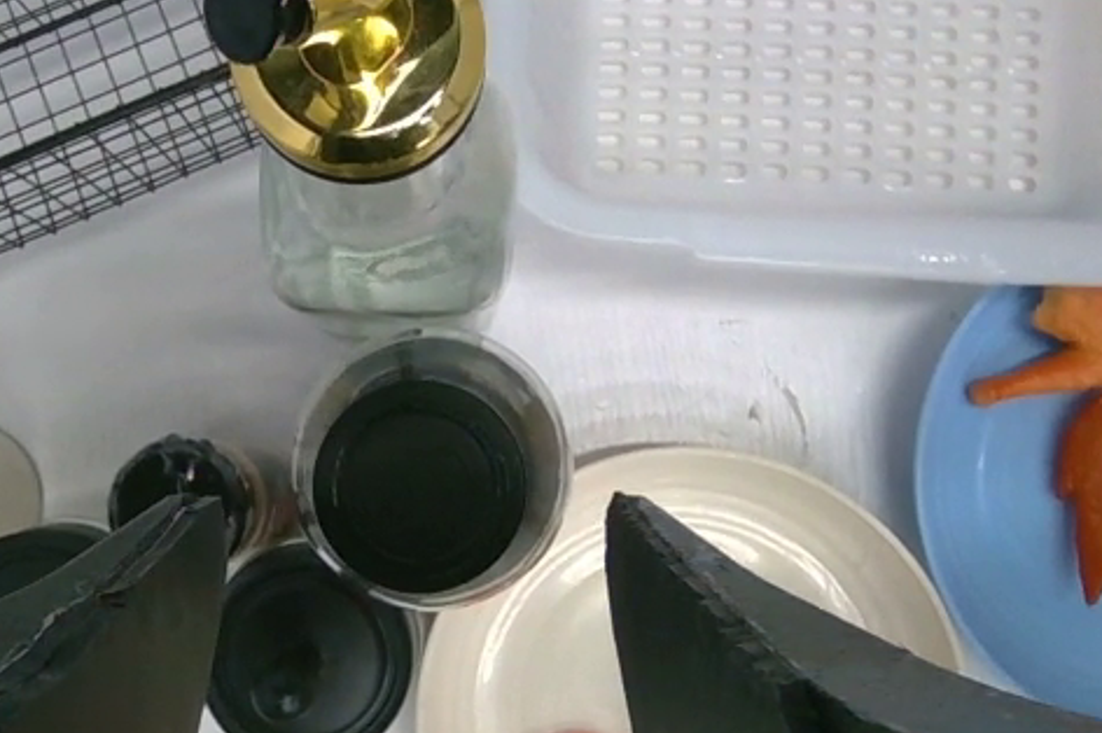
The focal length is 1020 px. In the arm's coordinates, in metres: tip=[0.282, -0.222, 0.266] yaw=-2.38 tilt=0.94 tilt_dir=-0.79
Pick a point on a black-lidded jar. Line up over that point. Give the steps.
Black-lidded jar: at (428, 456)
Going straight down, the gripper lands at: (411, 520)
Error right in the image ≈ 0.003 m
Error up in the image ≈ 0.009 m
Image right, in the arm's axes = (cos(yaw), sin(yaw)) = (cos(-2.38), sin(-2.38)) = (-0.724, -0.690)
Image up, in the arm's axes = (-sin(yaw), cos(yaw)) = (0.690, -0.724)
Move = error right * image right + error up * image up = 0.003 * (-0.724, -0.690) + 0.009 * (0.690, -0.724) = (0.004, -0.009) m
New position = tip + move = (0.282, -0.222) + (0.004, -0.009) = (0.286, -0.231) m
Length of the move = sqrt(0.004^2 + (-0.009)^2) = 0.010 m
Lined up before the move (within 0.02 m)? 0.010 < 0.02, so yes
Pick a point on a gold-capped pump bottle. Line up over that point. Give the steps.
Gold-capped pump bottle: at (365, 129)
Going straight down, the gripper lands at: (411, 520)
Error right in the image ≈ -0.005 m
Error up in the image ≈ 0.052 m
Image right, in the arm's axes = (cos(yaw), sin(yaw)) = (cos(-2.38), sin(-2.38)) = (-0.724, -0.690)
Image up, in the arm's axes = (-sin(yaw), cos(yaw)) = (0.690, -0.724)
Move = error right * image right + error up * image up = -0.005 * (-0.724, -0.690) + 0.052 * (0.690, -0.724) = (0.039, -0.034) m
New position = tip + move = (0.282, -0.222) + (0.039, -0.034) = (0.321, -0.256) m
Length of the move = sqrt(0.039^2 + (-0.034)^2) = 0.052 m
Lined up before the move (within 0.02 m)? 0.052 >= 0.02, so no
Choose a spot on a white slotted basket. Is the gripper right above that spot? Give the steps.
White slotted basket: at (914, 36)
Going straight down, the gripper lands at: (411, 520)
Error right in the image ≈ 0.187 m
Error up in the image ≈ 0.176 m
Image right, in the arm's axes = (cos(yaw), sin(yaw)) = (cos(-2.38), sin(-2.38)) = (-0.724, -0.690)
Image up, in the arm's axes = (-sin(yaw), cos(yaw)) = (0.690, -0.724)
Move = error right * image right + error up * image up = 0.187 * (-0.724, -0.690) + 0.176 * (0.690, -0.724) = (-0.014, -0.256) m
New position = tip + move = (0.282, -0.222) + (-0.014, -0.256) = (0.268, -0.478) m
Length of the move = sqrt((-0.014)^2 + (-0.256)^2) = 0.256 m
Lined up (within 0.02 m)? 0.256 >= 0.02, so no
